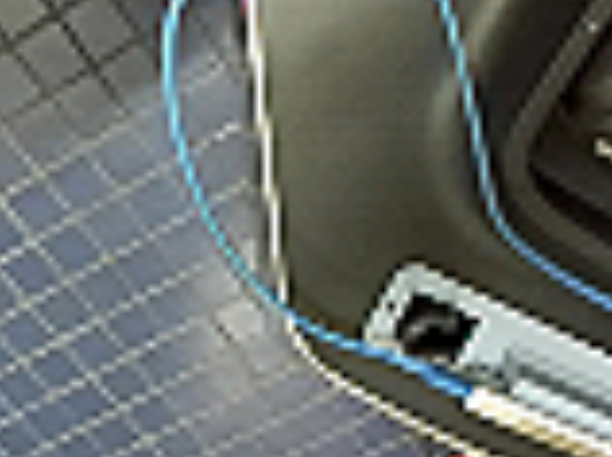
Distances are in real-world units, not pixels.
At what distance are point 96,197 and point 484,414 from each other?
0.471 metres

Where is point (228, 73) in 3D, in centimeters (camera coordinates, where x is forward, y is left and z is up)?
(64.4, 6.9, 13.8)

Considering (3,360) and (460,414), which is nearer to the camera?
(460,414)

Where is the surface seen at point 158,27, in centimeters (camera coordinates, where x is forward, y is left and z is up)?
(63.4, 12.8, 17.5)

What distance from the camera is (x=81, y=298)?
28.35 inches

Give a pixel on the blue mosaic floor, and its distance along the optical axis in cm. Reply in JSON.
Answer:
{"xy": [50, 305], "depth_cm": 72.3}

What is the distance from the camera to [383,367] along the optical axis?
35.6 cm

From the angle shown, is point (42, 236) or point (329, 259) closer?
point (329, 259)

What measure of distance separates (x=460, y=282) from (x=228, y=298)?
401 mm

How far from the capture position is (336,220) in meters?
0.347

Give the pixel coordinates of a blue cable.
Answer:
(360,344)

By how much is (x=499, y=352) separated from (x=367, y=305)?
0.246ft

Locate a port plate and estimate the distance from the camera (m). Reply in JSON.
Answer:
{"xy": [553, 383], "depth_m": 0.352}

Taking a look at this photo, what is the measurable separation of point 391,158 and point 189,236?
395 millimetres

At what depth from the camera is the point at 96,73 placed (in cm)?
64.8

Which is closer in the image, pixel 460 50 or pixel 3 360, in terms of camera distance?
pixel 460 50

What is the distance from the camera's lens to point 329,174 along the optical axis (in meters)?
0.340

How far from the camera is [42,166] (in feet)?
2.216

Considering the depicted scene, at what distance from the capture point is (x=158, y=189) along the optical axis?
0.682m

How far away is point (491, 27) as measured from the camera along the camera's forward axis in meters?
0.322
